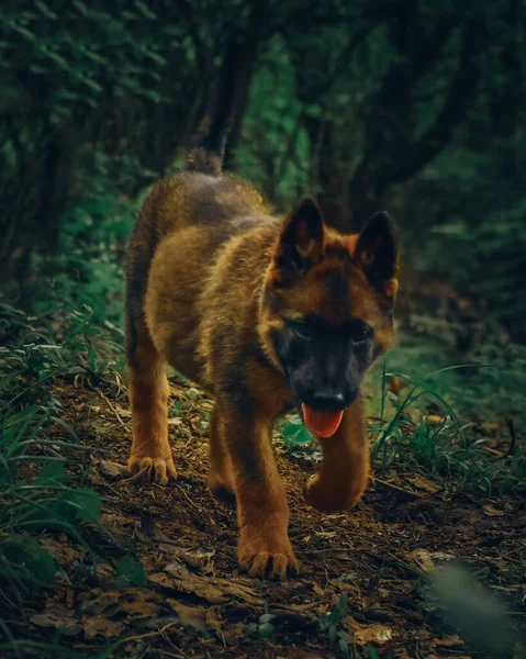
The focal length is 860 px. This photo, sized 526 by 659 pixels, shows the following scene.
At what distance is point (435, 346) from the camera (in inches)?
372

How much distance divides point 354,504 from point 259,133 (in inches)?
328

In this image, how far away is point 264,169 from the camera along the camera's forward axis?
37.5ft

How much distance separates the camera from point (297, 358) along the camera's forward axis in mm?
3797

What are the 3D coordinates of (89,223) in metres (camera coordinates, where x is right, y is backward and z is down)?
(-1.55, -7.72, -0.95)

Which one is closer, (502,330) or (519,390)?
(519,390)

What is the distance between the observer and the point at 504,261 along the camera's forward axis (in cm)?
1255

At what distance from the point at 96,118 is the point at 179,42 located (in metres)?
1.06

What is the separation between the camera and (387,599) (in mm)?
3822

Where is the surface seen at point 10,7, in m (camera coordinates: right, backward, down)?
(-2.03, -6.92, -2.59)

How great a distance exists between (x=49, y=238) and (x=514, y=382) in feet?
14.4

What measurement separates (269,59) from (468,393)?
4154 millimetres

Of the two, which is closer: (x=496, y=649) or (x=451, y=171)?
(x=496, y=649)

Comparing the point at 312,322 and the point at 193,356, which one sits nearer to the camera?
the point at 312,322

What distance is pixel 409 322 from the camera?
1048 cm

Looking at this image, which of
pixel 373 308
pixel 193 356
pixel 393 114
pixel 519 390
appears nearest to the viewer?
pixel 373 308

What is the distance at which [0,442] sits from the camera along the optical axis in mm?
3643

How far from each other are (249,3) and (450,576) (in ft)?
19.1

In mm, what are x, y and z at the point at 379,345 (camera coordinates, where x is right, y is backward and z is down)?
(550, -4070, 75)

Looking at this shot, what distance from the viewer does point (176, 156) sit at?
8.91 meters

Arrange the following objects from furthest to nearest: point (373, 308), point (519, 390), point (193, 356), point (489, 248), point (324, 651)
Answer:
point (489, 248) → point (519, 390) → point (193, 356) → point (373, 308) → point (324, 651)

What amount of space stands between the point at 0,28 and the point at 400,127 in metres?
4.78

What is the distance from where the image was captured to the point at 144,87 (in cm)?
845
